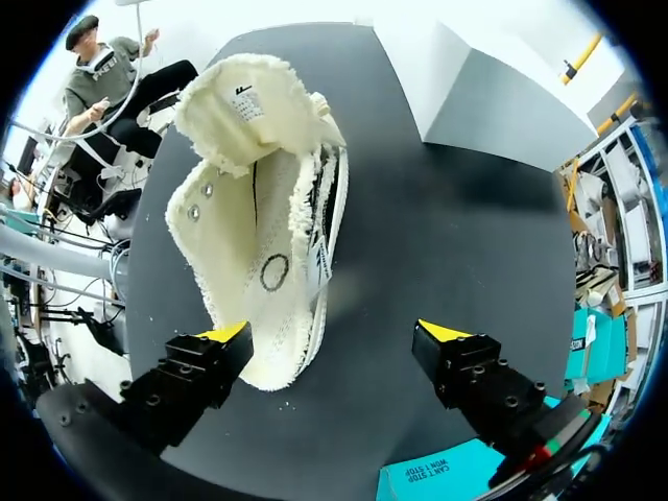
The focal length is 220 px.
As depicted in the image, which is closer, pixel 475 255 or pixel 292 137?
pixel 292 137

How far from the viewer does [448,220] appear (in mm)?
206

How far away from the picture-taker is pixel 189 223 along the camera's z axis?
0.108 metres

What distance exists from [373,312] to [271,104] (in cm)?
17.7

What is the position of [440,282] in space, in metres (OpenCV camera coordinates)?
(0.103, 0.032, 0.193)

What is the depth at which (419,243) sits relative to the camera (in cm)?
20.1

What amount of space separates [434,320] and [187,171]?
324 mm

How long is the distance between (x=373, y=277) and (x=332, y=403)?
0.128 metres

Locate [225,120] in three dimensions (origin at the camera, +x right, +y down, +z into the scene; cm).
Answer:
(-6.9, -8.1, 10.9)

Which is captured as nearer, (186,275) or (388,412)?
(388,412)

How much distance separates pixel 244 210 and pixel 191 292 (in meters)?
0.106

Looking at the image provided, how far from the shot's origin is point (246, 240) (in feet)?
0.578

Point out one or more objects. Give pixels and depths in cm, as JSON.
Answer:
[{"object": "shoe", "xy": [256, 224], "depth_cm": 19.1}]

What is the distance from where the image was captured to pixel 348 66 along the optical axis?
0.257 m

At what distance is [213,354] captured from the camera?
69 mm

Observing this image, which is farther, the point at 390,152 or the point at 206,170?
the point at 390,152

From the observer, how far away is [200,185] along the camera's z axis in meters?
0.112

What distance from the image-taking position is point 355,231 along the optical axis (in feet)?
0.664
